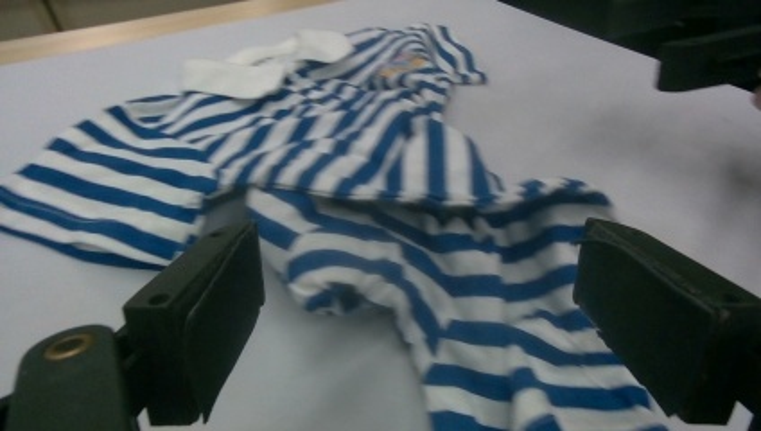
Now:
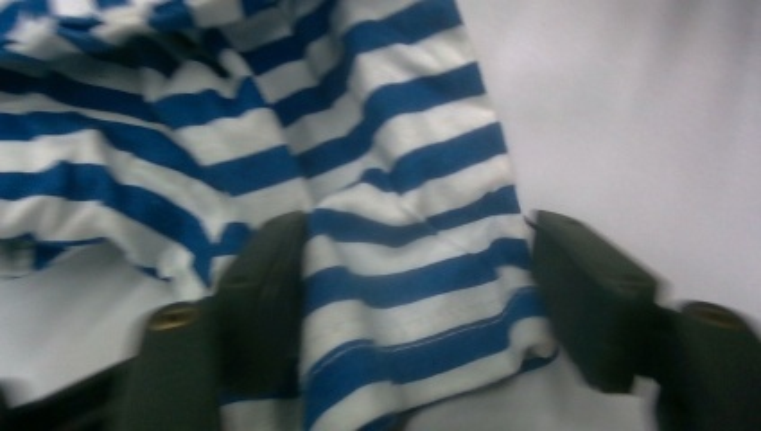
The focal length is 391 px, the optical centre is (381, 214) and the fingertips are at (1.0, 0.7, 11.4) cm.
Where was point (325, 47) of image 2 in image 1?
[522, 228]
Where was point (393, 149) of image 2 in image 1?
[568, 303]
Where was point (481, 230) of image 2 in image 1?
[610, 373]
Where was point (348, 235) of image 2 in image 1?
[530, 350]
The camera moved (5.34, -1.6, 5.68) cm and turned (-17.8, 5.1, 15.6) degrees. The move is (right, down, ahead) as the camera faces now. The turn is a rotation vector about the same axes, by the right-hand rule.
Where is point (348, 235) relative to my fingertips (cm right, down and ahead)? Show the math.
Same point in image 1: (530, 350)
Lens distortion: small
With the camera's turn undone = (530, 350) rotated by (17.8, -5.1, -15.6) degrees = (499, 186)
Disparity in x = 499 − 348 = 151 px
Pixels from centre = 499 − 381 = 118 px
Depth = (focal length × move right − pixels from centre × move ahead) ÷ disparity = (391 × 5.34 − 118 × 5.68) ÷ 151 = (2087.94 − 670.24) ÷ 151 = 1417.7 ÷ 151 = 9.4 cm
Right of the camera = (x − centre x) × depth ÷ focal length = (348 − 381) × 9.4 ÷ 391 = -0.8 cm
Down from the camera = (y − centre y) × depth ÷ focal length = (235 − 214) × 9.4 ÷ 391 = 0.5 cm
Offset = (right, down, depth) − fingertips = (-0.8, 0.5, 9.4) − (1.0, 0.7, 11.4) = (-1.8, -0.2, -2.0) cm
Between the fingers? yes
